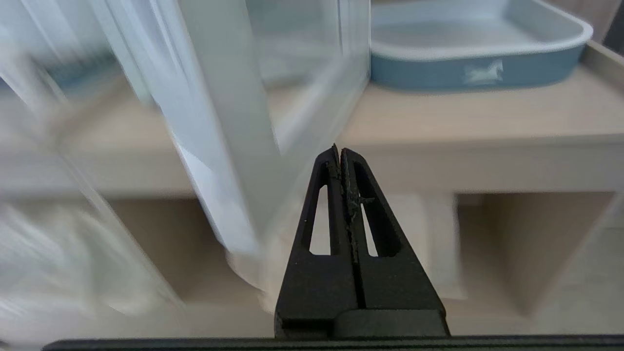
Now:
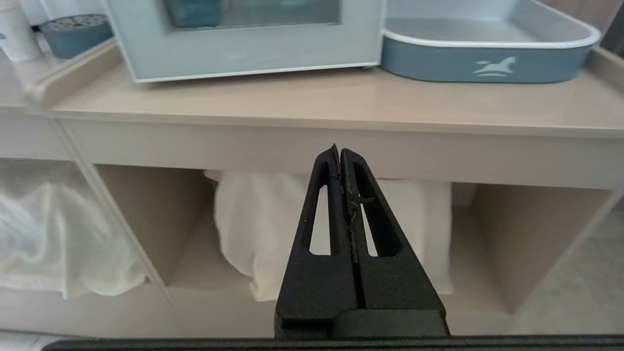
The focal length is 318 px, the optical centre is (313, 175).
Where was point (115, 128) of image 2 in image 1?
[118, 161]
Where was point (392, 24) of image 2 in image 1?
[385, 32]
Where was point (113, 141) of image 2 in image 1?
[118, 173]
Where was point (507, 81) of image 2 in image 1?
[501, 86]
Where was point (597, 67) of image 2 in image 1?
[594, 62]
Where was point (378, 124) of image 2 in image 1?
[367, 143]
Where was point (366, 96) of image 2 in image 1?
[356, 113]
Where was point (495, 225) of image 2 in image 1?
[505, 226]
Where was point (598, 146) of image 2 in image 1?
[596, 151]
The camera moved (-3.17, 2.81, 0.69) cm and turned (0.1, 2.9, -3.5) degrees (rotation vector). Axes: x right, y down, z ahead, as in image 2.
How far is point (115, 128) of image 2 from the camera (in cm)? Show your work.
Match in image 1: (118, 161)
Lens distortion: small
Corrected for the turn = (118, 161) rotated by (-0.1, -2.9, 3.5) degrees = (96, 148)
Shift in y = 148 - 128 = 20 px
Pixels from centre = 148 - 175 = -27 px
Depth = (focal length * move down - pixels from centre * move ahead) / shift = (318 * 2.81 - (-27) * 0.69) / 20 = (893.58 - (-18.63)) / 20 = 912.21 / 20 = 45.6 cm
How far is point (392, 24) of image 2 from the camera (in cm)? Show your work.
Match in image 1: (385, 32)
Lens distortion: small
Corrected for the turn = (385, 32) rotated by (-0.1, -2.9, 3.5) degrees = (377, 38)
Shift in x = 377 - 392 = -15 px
Pixels from centre = 377 - 313 = 64 px
Depth = (focal length * move right - pixels from centre * move ahead) / shift = (318 * (-3.17) - 64 * 0.69) / (-15) = (-1008.06 - 44.16) / (-15) = -1052.22 / (-15) = 70.1 cm
